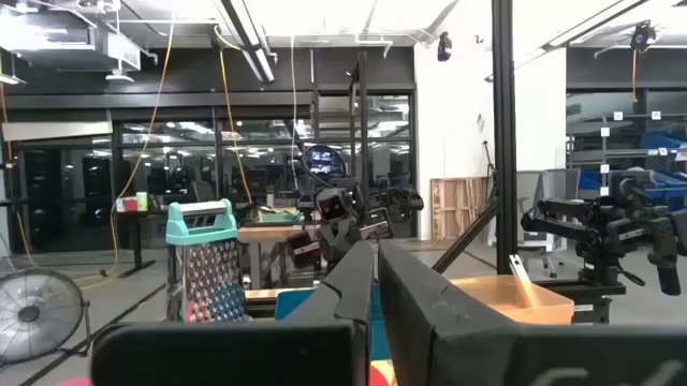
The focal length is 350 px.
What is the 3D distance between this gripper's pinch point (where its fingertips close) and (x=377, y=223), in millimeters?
500

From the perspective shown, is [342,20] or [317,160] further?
[342,20]

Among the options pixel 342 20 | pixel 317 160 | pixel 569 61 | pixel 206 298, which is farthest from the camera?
pixel 569 61

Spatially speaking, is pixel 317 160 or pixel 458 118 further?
pixel 458 118

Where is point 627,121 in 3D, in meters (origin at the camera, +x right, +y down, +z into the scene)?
(3.748, -0.995, 4.574)

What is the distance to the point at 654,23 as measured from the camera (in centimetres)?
427.5

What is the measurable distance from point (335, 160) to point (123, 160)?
3016 mm

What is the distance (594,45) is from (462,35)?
1.806 m

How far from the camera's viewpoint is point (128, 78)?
4240mm

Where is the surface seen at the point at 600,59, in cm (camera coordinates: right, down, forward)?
(347.4, -186.8, 468.5)

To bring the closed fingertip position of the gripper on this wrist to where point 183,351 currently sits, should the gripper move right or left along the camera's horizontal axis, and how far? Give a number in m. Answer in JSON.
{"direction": "left", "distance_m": 0.027}

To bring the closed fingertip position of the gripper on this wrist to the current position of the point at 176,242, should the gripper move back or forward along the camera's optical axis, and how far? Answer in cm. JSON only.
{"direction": "forward", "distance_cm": 47.8}

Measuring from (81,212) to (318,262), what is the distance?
5.163 meters

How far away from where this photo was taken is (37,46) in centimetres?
361.6

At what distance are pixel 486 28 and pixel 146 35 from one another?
4.263m

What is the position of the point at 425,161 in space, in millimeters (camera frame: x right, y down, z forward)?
(1131, -496, 4926)

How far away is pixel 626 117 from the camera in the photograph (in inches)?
179.86

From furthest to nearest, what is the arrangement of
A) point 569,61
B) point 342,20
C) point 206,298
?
point 569,61 → point 342,20 → point 206,298

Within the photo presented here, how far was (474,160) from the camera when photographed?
4927 millimetres

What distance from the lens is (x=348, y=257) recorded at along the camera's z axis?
90 mm

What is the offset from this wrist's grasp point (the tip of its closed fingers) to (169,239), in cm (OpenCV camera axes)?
(-31.4, 5.6, 48.7)

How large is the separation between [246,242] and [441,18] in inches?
146.05

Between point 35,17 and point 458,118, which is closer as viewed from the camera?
point 35,17

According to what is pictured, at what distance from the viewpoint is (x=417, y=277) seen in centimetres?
7.8

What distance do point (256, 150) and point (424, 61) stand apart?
2.656 metres

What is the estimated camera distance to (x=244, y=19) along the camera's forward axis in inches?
105.03

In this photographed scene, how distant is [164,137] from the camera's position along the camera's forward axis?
4604 millimetres
